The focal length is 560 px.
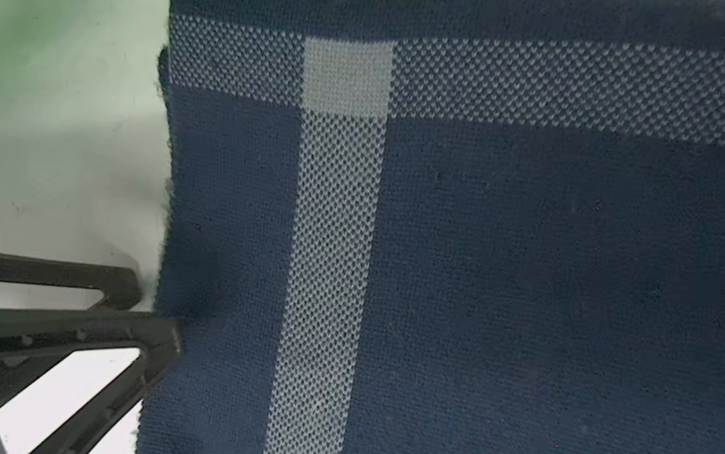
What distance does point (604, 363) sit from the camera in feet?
0.594

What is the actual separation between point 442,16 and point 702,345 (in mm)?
119

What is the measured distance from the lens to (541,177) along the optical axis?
0.604ft

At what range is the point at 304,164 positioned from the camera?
20.0 cm

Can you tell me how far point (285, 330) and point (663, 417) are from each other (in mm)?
121

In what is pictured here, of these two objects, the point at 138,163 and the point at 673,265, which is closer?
the point at 673,265

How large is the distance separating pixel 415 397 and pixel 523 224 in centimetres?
6.4

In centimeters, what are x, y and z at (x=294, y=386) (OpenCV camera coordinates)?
(-2.6, 5.6, 20.3)

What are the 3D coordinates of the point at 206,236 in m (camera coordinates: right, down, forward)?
(-0.061, 0.004, 0.210)

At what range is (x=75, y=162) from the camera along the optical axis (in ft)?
0.755

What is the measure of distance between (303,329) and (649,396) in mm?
110

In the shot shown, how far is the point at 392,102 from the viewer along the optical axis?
19.1 centimetres

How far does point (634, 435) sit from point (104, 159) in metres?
0.215

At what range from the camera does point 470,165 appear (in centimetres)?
18.8

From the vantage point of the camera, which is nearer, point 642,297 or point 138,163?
point 642,297

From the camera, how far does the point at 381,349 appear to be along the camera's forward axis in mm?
195

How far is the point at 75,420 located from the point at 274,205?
0.316ft

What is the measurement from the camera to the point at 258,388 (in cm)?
20.5

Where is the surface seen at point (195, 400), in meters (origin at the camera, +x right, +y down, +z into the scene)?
(-0.067, 0.065, 0.210)

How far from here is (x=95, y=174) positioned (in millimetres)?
228
